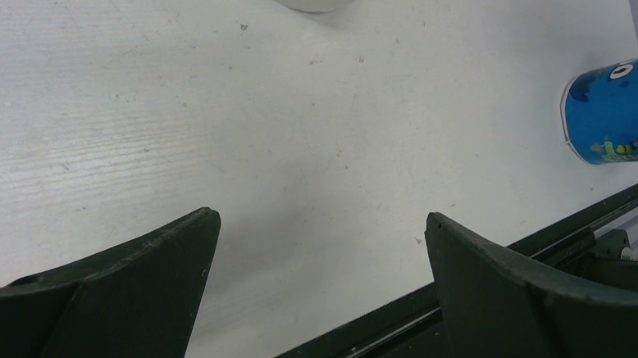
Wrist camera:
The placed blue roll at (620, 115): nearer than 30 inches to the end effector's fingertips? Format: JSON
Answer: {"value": true}
